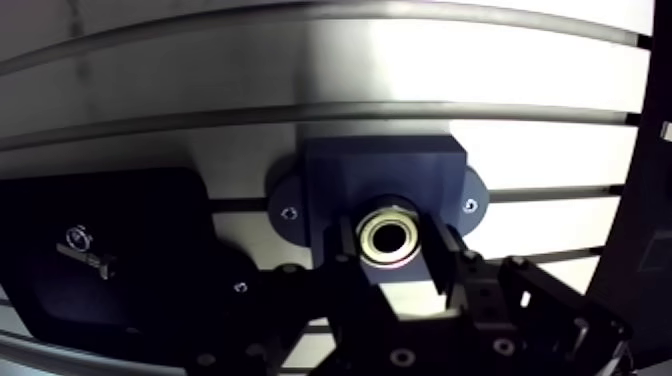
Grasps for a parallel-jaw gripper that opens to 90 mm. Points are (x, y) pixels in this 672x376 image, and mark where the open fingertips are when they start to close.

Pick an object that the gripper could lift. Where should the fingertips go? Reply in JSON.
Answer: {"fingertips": [[84, 212], [86, 270]]}

